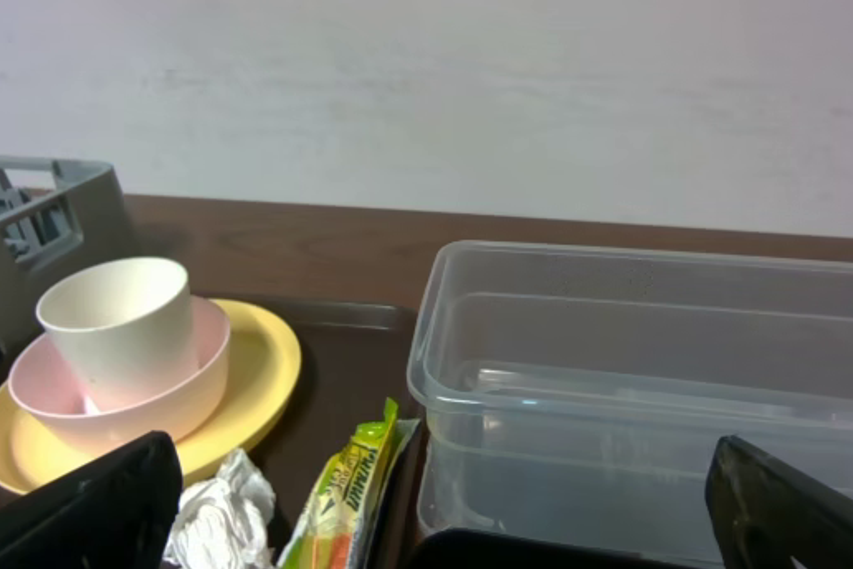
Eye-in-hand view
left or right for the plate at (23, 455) left
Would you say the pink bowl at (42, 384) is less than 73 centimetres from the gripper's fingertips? yes
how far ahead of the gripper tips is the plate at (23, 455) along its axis 162 millimetres
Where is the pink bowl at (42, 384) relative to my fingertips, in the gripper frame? left: 224 millimetres, down: 105 millimetres and forward: 177 millimetres
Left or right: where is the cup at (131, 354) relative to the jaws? left
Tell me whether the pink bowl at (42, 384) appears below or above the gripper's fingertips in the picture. above
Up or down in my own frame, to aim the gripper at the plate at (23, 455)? down
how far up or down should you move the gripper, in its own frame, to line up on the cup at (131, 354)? down: 79 millimetres
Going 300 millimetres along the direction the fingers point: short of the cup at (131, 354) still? no
